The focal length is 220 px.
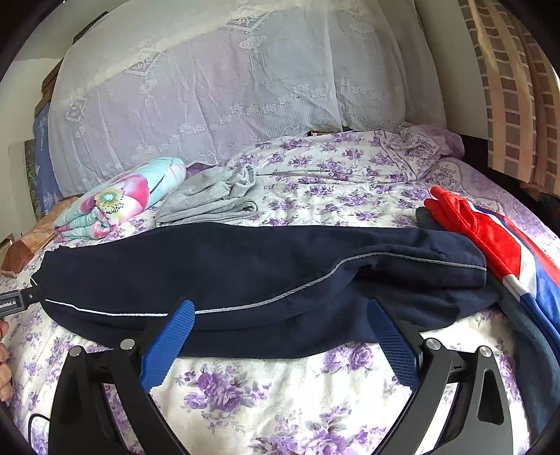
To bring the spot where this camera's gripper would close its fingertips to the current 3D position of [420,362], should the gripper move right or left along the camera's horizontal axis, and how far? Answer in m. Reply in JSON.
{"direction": "right", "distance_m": 0.051}

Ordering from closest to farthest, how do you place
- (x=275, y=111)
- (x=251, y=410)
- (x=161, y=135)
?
(x=251, y=410) → (x=275, y=111) → (x=161, y=135)

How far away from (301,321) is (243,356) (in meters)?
0.058

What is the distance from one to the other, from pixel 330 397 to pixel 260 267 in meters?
0.154

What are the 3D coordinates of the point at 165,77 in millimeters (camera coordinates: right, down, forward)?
(-452, -626, 566)

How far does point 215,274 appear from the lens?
9.12 inches

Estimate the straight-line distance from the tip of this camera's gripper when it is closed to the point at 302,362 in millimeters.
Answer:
64

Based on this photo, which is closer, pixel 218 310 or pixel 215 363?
pixel 215 363

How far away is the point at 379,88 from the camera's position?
535 millimetres

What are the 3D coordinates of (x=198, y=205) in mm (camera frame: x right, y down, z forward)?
(-173, -69, 424)

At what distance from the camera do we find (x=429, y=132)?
502 mm

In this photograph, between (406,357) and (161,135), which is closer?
(406,357)

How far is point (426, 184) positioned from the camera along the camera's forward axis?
0.475 meters

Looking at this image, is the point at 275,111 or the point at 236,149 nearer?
the point at 275,111

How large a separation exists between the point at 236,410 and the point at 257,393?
2.0 cm

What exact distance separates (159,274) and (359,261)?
24.5 cm

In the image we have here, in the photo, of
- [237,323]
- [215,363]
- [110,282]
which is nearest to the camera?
[215,363]

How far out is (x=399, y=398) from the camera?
0.334ft

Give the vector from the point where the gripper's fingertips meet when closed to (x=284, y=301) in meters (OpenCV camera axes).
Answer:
(0.001, 0.019, 0.058)

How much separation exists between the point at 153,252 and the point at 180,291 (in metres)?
0.116

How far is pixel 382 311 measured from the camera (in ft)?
0.302

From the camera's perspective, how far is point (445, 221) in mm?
243

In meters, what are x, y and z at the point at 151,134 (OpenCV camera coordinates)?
(-0.523, -0.419, 0.679)

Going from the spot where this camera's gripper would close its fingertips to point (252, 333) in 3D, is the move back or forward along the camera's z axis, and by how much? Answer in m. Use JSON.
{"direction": "forward", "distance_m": 0.043}

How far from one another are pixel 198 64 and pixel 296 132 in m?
0.471

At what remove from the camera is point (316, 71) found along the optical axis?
523 millimetres

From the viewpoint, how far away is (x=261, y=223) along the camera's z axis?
1.258ft
